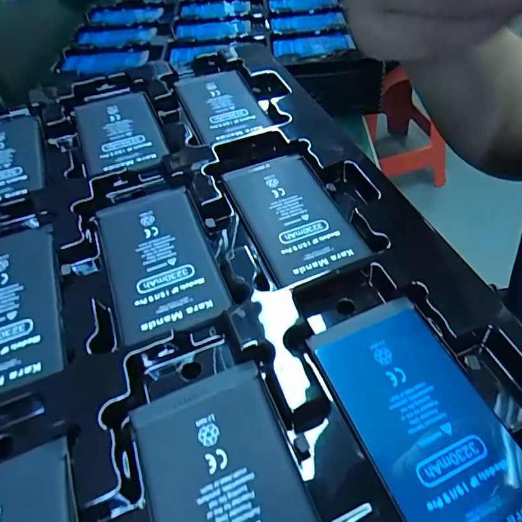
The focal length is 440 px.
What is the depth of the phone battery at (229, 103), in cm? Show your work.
Endpoints: (205, 75), (233, 139)
True size ≈ 4.3 cm
Size in pixels = √((233 - 205)² + (139 - 75)²) = 70 px
Depth = focal length × true size / size in pixels = 440 × 4.3 / 70 = 27.0 cm
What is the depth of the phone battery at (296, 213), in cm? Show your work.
Endpoints: (265, 161), (325, 273)
True size ≈ 6.0 cm
Size in pixels = √((325 - 265)² + (273 - 161)²) = 127 px
Depth = focal length × true size / size in pixels = 440 × 6.0 / 127 = 20.8 cm
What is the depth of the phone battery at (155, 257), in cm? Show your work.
Endpoints: (137, 198), (178, 330)
True size ≈ 6.0 cm
Size in pixels = √((178 - 137)² + (330 - 198)²) = 138 px
Depth = focal length × true size / size in pixels = 440 × 6.0 / 138 = 19.1 cm
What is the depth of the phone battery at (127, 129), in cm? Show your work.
Endpoints: (79, 142), (159, 125)
True size ≈ 4.8 cm
Size in pixels = √((159 - 79)² + (142 - 125)²) = 82 px
Depth = focal length × true size / size in pixels = 440 × 4.8 / 82 = 25.8 cm
